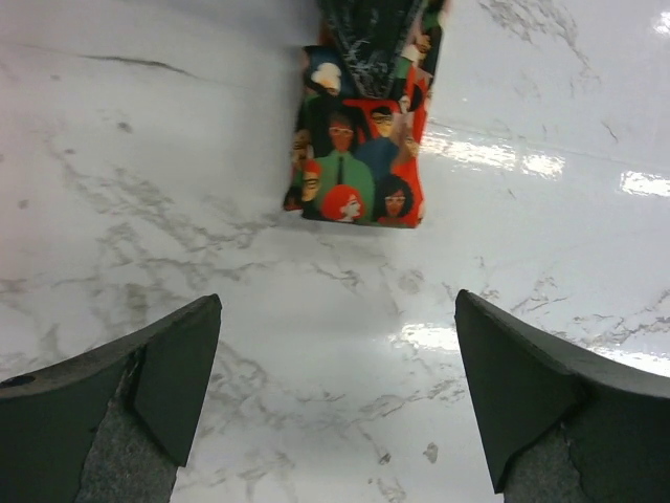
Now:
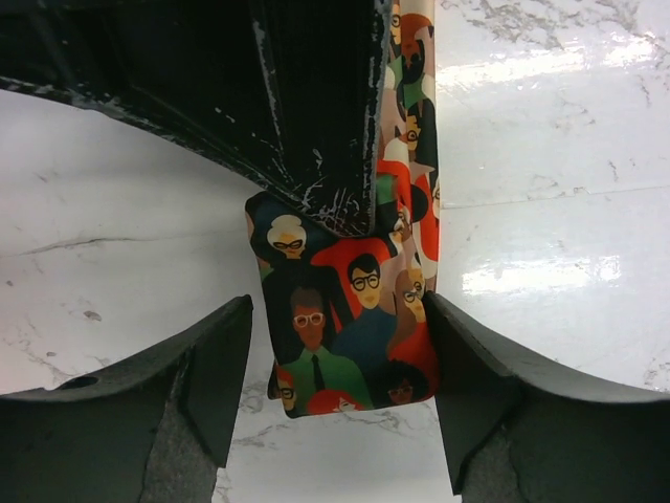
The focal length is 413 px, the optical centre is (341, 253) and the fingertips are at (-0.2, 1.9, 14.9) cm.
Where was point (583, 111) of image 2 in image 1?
[534, 87]
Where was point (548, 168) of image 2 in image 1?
[505, 117]
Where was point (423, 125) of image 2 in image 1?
[432, 44]
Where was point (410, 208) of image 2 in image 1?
[411, 98]
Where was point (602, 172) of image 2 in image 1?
[538, 131]
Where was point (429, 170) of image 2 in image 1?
[429, 76]
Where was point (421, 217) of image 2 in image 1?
[415, 108]
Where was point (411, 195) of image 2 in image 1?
[413, 90]
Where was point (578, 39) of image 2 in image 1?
[541, 40]
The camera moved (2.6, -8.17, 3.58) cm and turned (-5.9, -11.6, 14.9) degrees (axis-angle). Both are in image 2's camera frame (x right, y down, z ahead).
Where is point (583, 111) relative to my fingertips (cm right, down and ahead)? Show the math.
Match in image 1: (534, 87)
Lens distortion: small
With the camera's turn undone = (534, 87) rotated by (5.9, 11.6, -14.9) degrees = (595, -54)
Disparity in y = -54 − 111 = -165 px
Pixels from centre = -54 − 253 = -307 px
Depth = (focal length × move down − pixels from centre × move ahead) / disparity = (413 × (-8.17) − (-307) × 3.58) / (-165) = (-3374.21 − (-1099.06)) / (-165) = -2275.15 / (-165) = 13.8 cm
Right of the camera = (x − centre x) × depth / focal length = (583 − 341) × 13.8 / 413 = 8.1 cm
Down from the camera = (y − centre y) × depth / focal length = (111 − 253) × 13.8 / 413 = -4.7 cm
From the fingertips = (right, down, depth) − fingertips = (8.1, -4.7, 13.8) − (-0.2, 1.9, 14.9) = (8.3, -6.6, -1.1) cm
If I closed now, would that point be between the fingertips? no
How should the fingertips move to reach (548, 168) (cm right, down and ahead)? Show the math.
Match in image 1: (505, 117)
Lens distortion: small
With the camera's turn undone = (505, 117) rotated by (5.9, 11.6, -14.9) degrees = (567, -5)
Disparity in y = -5 − 168 = -173 px
Pixels from centre = -5 − 253 = -258 px
Depth = (focal length × move down − pixels from centre × move ahead) / disparity = (413 × (-8.17) − (-258) × 3.58) / (-173) = (-3374.21 − (-923.64)) / (-173) = -2450.57 / (-173) = 14.2 cm
Right of the camera = (x − centre x) × depth / focal length = (548 − 341) × 14.2 / 413 = 7.1 cm
Down from the camera = (y − centre y) × depth / focal length = (168 − 253) × 14.2 / 413 = -2.9 cm
From the fingertips = (right, down, depth) − fingertips = (7.1, -2.9, 14.2) − (-0.2, 1.9, 14.9) = (7.3, -4.8, -0.7) cm
If I closed now, would that point be between the fingertips? no
